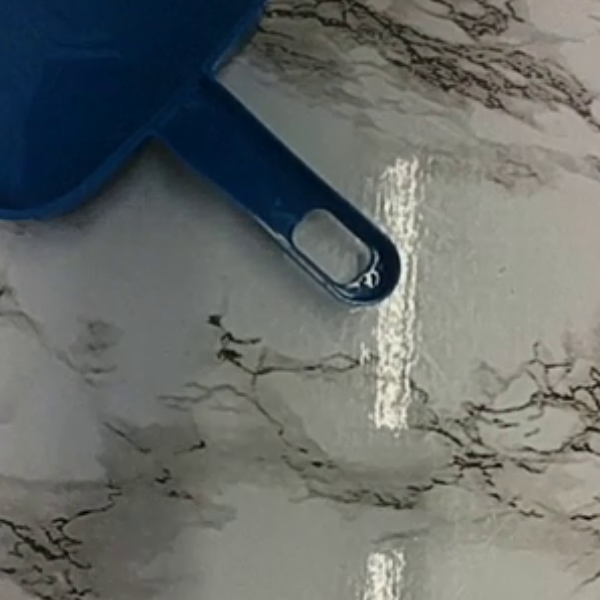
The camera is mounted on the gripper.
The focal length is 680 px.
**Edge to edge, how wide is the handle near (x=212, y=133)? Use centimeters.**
2 centimeters

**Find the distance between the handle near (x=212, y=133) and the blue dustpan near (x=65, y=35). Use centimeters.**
6 centimeters

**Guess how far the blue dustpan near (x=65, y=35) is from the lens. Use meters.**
0.18 meters

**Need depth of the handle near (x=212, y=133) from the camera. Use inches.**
7 inches

